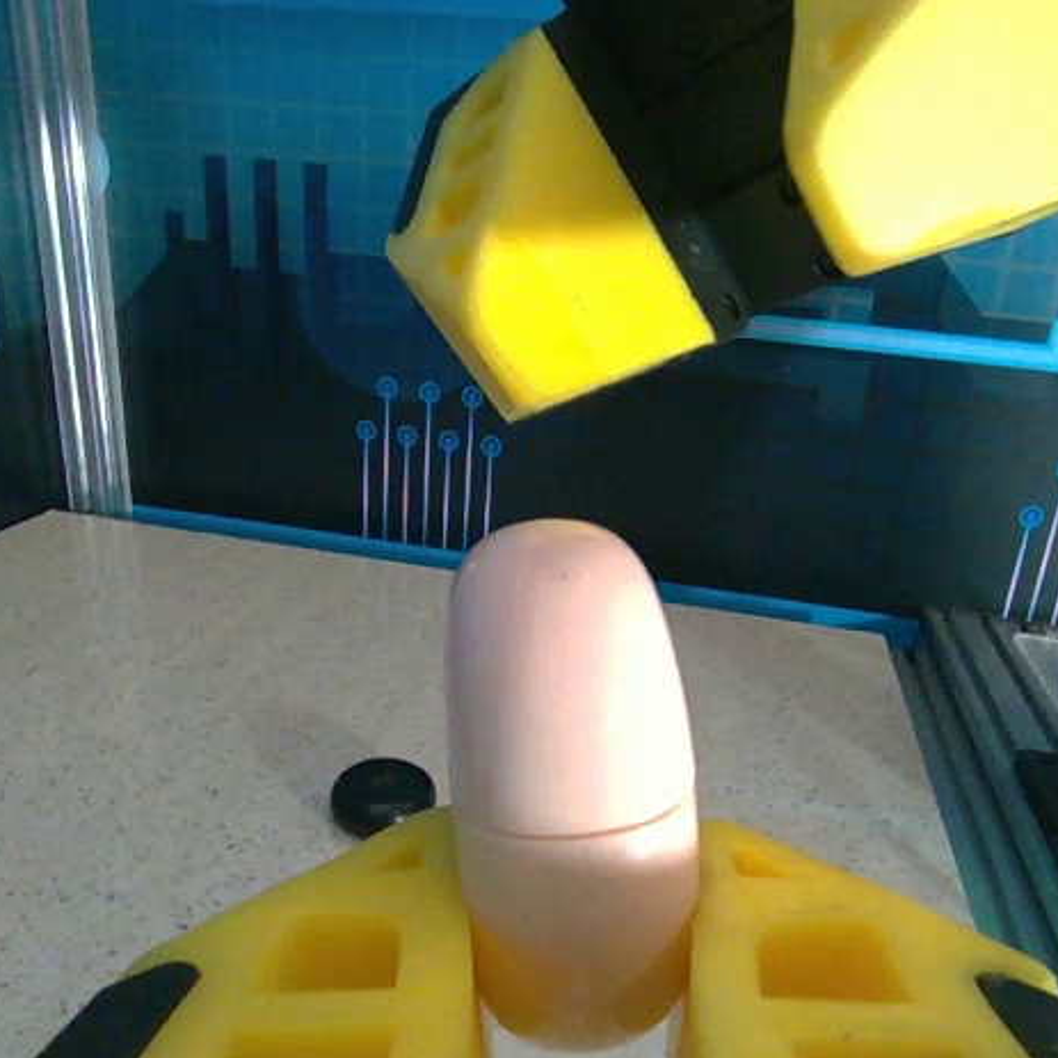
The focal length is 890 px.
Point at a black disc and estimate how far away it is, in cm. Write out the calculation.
Location: (380, 789)
Edge pixels: (331, 815), (424, 770)
Apparent span = sqrt((424 - 331)^2 + (815 - 770)^2) = 103 px
Real span: about 4.6 cm
Distance from the camera = focal length * real span / apparent span = 890 * 4.6 / 103 = 39.7 cm
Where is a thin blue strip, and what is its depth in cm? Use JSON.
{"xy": [899, 629], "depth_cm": 71.0}
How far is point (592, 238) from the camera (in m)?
0.131
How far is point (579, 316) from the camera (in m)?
0.123
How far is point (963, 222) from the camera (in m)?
0.085
